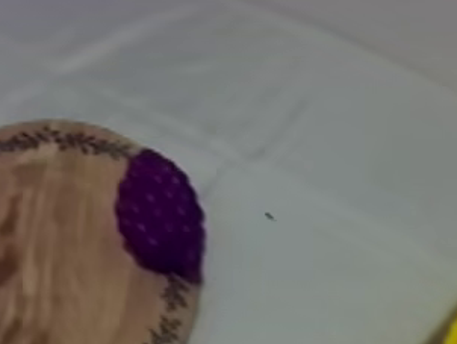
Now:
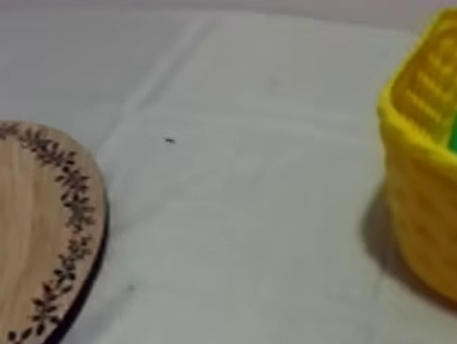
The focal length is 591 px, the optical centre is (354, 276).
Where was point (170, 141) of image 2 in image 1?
[268, 216]
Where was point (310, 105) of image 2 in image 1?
[408, 205]
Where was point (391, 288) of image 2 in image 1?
out of view
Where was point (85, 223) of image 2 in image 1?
[179, 303]
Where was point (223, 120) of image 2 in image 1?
[324, 202]
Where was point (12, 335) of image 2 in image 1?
out of view
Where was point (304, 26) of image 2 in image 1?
[433, 88]
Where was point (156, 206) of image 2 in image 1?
[242, 293]
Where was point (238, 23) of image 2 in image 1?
[370, 62]
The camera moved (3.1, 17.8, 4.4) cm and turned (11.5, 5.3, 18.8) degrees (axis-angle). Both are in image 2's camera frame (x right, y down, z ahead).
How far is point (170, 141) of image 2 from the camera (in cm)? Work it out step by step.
In image 1: (268, 216)
Lens distortion: too large to triangulate
Depth by eye ≈ 42.6 cm
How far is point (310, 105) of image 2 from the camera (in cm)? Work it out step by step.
In image 1: (408, 205)
Lens distortion: too large to triangulate
Depth by eye ≈ 47.6 cm
